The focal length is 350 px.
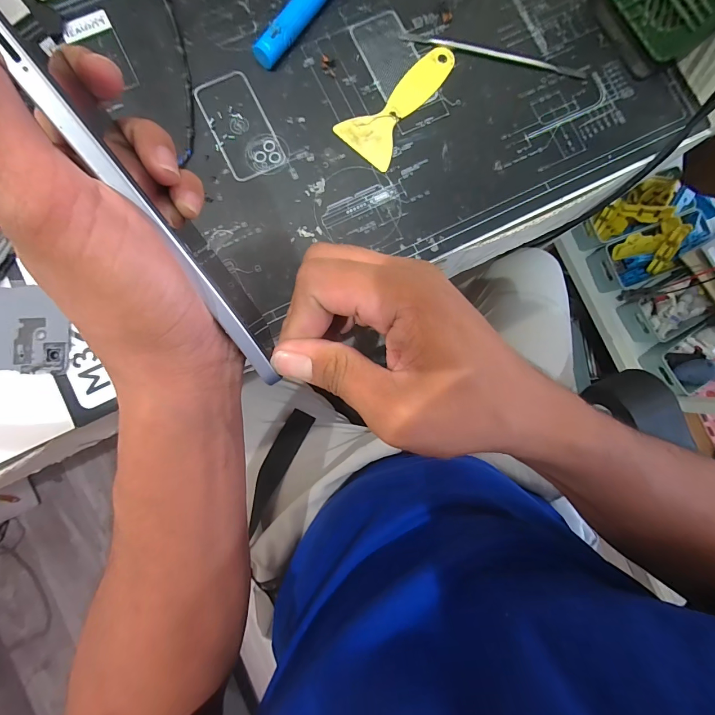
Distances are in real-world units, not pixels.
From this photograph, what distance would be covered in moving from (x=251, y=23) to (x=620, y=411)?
53.4cm

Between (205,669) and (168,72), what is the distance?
439 mm

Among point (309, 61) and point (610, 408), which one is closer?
point (309, 61)

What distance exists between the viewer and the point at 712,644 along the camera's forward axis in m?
0.161

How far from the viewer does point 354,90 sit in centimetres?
30.5

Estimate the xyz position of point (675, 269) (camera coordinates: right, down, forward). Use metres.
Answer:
(0.684, -0.188, 0.757)

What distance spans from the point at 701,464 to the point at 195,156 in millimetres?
413

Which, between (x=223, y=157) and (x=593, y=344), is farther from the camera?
(x=593, y=344)

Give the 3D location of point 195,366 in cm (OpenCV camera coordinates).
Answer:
(-6.3, 0.4, 13.7)

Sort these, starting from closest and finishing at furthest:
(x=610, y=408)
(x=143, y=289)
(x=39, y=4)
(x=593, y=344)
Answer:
1. (x=143, y=289)
2. (x=39, y=4)
3. (x=610, y=408)
4. (x=593, y=344)

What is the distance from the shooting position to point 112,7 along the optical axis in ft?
0.989

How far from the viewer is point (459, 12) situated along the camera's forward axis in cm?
31.4

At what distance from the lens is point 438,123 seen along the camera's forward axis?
0.306m

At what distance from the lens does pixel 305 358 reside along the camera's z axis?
158mm

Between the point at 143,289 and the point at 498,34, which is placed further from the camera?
the point at 498,34

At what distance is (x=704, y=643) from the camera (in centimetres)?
16.1

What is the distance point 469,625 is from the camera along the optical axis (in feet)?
0.599

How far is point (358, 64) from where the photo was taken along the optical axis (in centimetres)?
30.7

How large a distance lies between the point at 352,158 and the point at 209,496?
27.7cm

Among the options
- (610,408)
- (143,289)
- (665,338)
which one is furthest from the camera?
(665,338)

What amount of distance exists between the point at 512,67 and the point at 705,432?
867 mm

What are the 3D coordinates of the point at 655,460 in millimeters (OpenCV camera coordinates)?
(158, 55, 187)

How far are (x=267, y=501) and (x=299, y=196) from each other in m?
0.338
